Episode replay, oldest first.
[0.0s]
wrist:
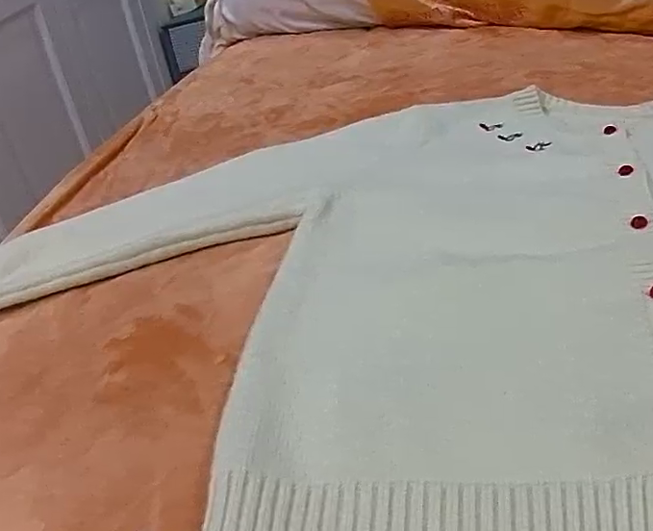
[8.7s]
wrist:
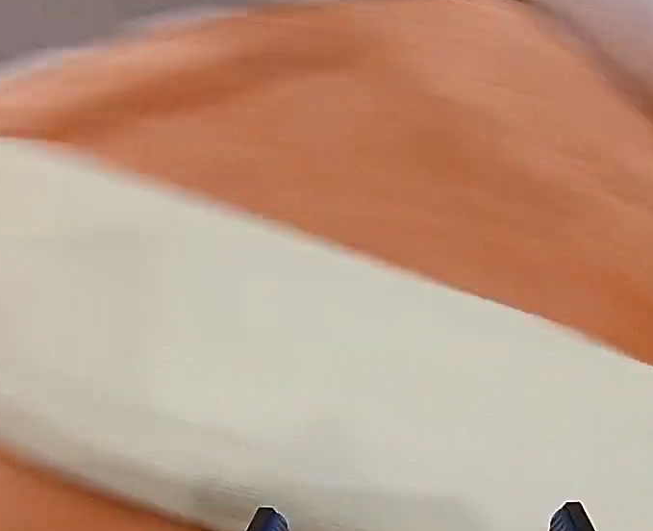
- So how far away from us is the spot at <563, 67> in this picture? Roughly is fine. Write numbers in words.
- sixty-seven centimetres
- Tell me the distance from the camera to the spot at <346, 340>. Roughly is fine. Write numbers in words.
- twenty-three centimetres
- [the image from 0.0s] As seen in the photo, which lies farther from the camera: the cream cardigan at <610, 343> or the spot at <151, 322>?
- the spot at <151, 322>
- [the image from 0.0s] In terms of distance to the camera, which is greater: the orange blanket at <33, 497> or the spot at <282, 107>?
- the spot at <282, 107>
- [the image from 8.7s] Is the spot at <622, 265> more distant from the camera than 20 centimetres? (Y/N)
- Y
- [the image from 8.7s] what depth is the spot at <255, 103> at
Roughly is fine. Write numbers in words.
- thirty-five centimetres
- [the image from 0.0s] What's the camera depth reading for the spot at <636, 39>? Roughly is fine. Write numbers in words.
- eighty-four centimetres
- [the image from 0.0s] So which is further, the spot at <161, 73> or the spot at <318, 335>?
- the spot at <161, 73>
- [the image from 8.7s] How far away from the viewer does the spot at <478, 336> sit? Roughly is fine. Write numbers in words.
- twenty-six centimetres
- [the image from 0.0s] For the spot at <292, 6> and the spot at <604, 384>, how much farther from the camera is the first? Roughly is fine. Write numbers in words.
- eighty-one centimetres
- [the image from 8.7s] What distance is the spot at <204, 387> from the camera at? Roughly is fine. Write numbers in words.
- twenty centimetres
